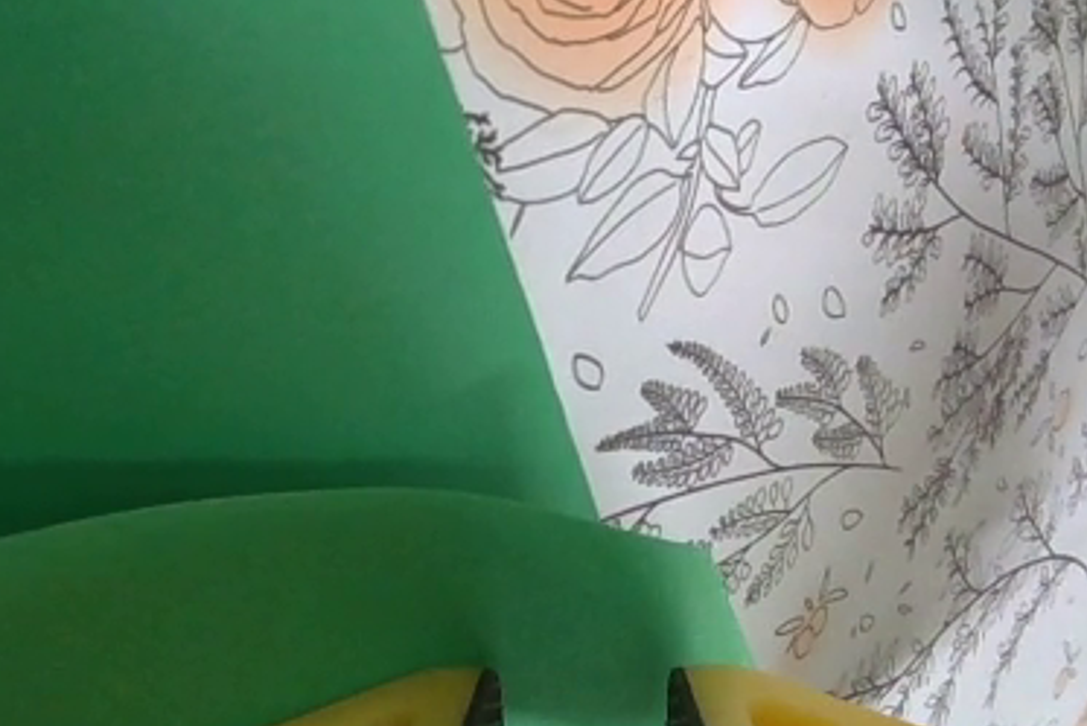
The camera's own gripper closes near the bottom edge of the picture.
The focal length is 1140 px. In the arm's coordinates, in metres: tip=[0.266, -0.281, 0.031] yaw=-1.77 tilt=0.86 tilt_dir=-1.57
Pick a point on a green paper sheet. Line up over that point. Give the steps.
Green paper sheet: at (103, 217)
Spot straight below the gripper: (551, 696)
Offset right in the image ≈ -0.028 m
Offset up in the image ≈ 0.045 m
Image right, in the arm's axes = (cos(yaw), sin(yaw)) = (cos(-1.77), sin(-1.77)) = (-0.198, -0.980)
Image up, in the arm's axes = (-sin(yaw), cos(yaw)) = (0.980, -0.198)
Move = offset right * image right + offset up * image up = -0.028 * (-0.198, -0.980) + 0.045 * (0.980, -0.198) = (0.050, 0.019) m
Target = tip + move = (0.266, -0.281) + (0.050, 0.019) = (0.316, -0.262) m
Distance to move = sqrt(0.050^2 + 0.019^2) = 0.053 m
Lined up already (within 0.02 m)? 0.053 >= 0.02, so no
